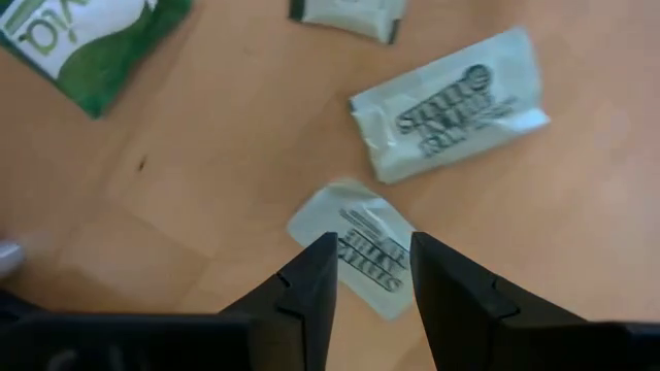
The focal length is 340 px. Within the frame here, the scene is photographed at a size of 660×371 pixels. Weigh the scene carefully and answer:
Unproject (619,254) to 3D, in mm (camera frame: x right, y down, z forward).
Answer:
(120, 27, 139)

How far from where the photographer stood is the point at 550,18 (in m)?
0.108

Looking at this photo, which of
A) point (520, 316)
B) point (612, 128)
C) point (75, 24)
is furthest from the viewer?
point (612, 128)

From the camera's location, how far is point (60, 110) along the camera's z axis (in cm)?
10.9

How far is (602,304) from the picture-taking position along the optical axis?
0.481 ft

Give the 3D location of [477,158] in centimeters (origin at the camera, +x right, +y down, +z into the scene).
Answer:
(5.3, -1.1, 12.2)

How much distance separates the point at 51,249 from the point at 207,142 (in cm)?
7.4

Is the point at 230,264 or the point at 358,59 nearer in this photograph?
the point at 358,59

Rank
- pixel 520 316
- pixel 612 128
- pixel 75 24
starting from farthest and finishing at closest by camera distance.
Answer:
pixel 612 128 → pixel 75 24 → pixel 520 316

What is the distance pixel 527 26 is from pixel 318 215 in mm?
96

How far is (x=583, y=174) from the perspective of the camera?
126 mm

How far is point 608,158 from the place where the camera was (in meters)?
0.125

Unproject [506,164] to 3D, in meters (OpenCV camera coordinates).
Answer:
(0.065, -0.009, 0.123)

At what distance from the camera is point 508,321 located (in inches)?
2.17

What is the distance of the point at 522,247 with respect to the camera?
135 mm

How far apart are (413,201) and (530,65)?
6.1 cm

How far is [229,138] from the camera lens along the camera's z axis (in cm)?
11.5

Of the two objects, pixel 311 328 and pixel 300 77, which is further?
pixel 300 77

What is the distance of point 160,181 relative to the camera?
118mm

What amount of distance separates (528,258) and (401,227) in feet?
0.186

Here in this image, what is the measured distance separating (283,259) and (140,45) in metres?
0.087

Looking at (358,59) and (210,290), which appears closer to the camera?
(358,59)
